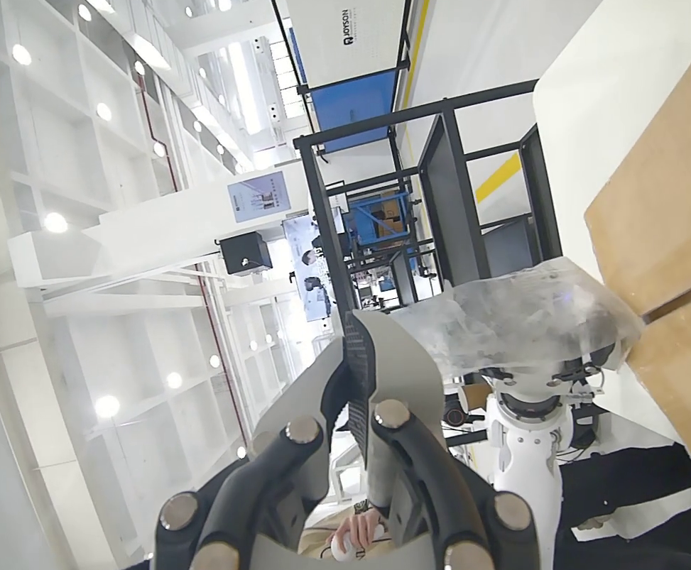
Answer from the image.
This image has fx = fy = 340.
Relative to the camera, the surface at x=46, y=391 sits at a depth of 2.5 meters.
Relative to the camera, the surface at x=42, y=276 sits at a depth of 2.6 meters.
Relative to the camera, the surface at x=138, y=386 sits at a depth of 3.5 meters.
